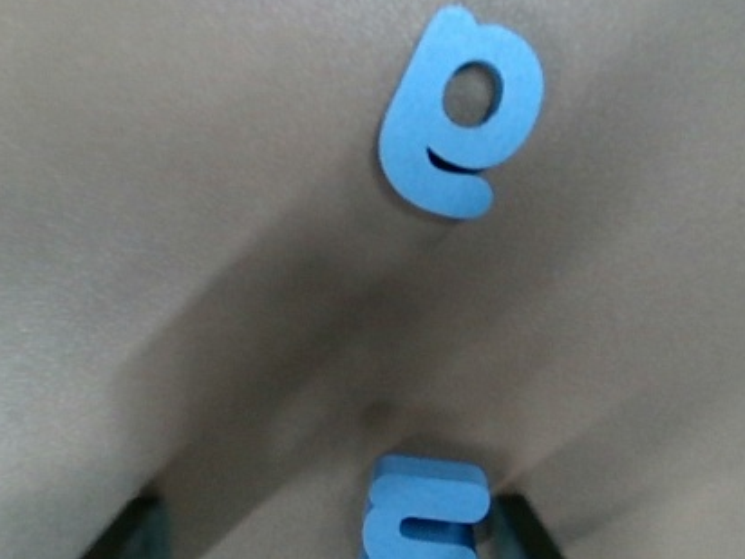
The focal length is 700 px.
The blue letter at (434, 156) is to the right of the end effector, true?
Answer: yes
